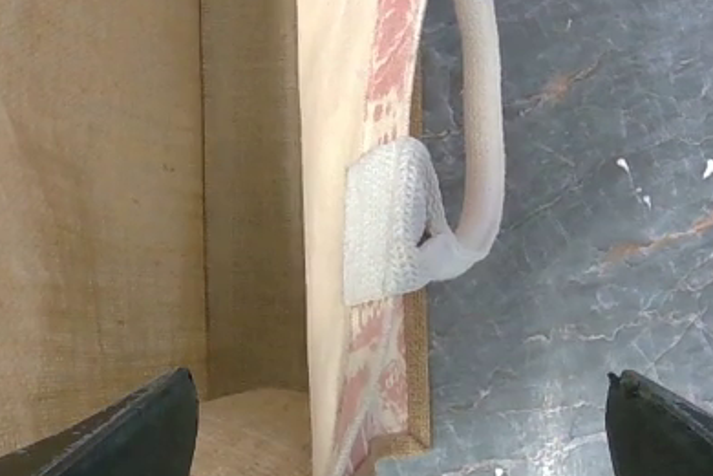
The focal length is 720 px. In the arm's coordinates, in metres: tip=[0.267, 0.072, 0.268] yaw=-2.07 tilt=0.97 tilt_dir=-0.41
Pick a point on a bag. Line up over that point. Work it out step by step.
Bag: pixel (112, 171)
Where the gripper would land: (459, 377)
Offset right in the picture ≈ -0.159 m
Offset up in the picture ≈ 0.099 m
Picture right, in the arm's axes = (cos(yaw), sin(yaw)) = (cos(-2.07), sin(-2.07)) = (-0.479, -0.878)
Picture up, in the arm's axes = (-sin(yaw), cos(yaw)) = (0.878, -0.479)
Move = offset right * picture right + offset up * picture up = -0.159 * (-0.479, -0.878) + 0.099 * (0.878, -0.479) = (0.163, 0.092) m
Goal = tip + move = (0.267, 0.072) + (0.163, 0.092) = (0.430, 0.164) m
Length of the move = sqrt(0.163^2 + 0.092^2) = 0.187 m
Lined up before moving (within 0.02 m)? 0.187 >= 0.02, so no
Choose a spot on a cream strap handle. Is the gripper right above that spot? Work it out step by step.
Cream strap handle: pixel (393, 185)
Where the gripper would land: (459, 377)
Offset right in the picture ≈ -0.003 m
Offset up in the picture ≈ 0.050 m
Picture right, in the arm's axes = (cos(yaw), sin(yaw)) = (cos(-2.07), sin(-2.07)) = (-0.479, -0.878)
Picture up, in the arm's axes = (-sin(yaw), cos(yaw)) = (0.878, -0.479)
Move = offset right * picture right + offset up * picture up = -0.003 * (-0.479, -0.878) + 0.050 * (0.878, -0.479) = (0.045, -0.021) m
Goal = tip + move = (0.267, 0.072) + (0.045, -0.021) = (0.312, 0.051) m
Length of the move = sqrt(0.045^2 + (-0.021)^2) = 0.050 m
Lined up (within 0.02 m)? 0.050 >= 0.02, so no
